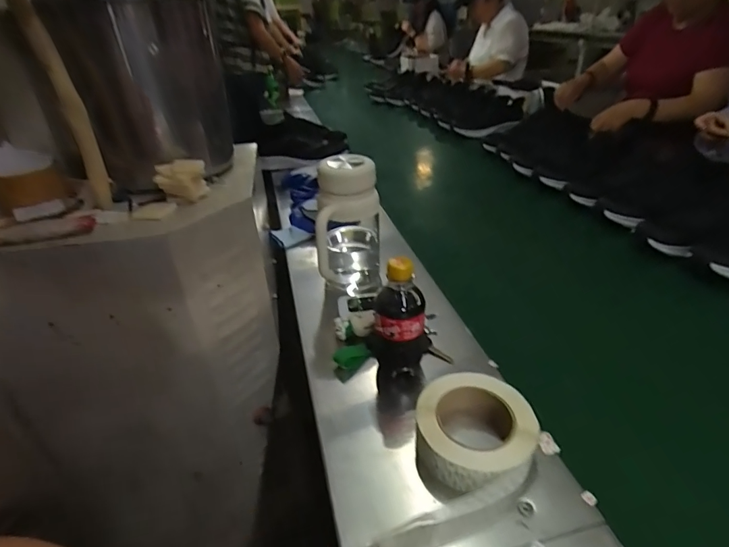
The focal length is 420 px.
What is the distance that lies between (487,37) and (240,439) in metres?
2.10

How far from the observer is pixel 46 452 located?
691mm

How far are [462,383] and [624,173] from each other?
749 mm

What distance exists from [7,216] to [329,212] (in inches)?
17.13

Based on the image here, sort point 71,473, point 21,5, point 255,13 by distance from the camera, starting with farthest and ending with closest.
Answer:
point 255,13 → point 71,473 → point 21,5

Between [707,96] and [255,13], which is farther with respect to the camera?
[255,13]

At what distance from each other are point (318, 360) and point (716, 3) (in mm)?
1583

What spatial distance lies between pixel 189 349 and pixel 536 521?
1.662ft

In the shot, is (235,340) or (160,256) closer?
(160,256)

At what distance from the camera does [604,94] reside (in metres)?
1.66

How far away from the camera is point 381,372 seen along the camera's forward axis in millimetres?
552

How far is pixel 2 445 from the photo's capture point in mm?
985

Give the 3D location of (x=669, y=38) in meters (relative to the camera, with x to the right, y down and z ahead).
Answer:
(1.003, -0.770, 1.384)

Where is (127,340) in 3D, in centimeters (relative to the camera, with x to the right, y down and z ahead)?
(-33.8, 9.5, 60.3)

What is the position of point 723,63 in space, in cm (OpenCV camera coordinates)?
(116.0, -67.8, 136.4)

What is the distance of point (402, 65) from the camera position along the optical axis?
2605 millimetres

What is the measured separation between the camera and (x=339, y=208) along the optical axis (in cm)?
63.0

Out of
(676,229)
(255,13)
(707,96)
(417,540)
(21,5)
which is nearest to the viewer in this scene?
(417,540)

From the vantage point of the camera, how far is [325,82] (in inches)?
105.87

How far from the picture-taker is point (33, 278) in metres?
0.52

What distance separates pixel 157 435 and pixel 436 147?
124.2cm

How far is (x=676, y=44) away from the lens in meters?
1.38

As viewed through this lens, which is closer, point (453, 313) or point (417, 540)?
point (417, 540)
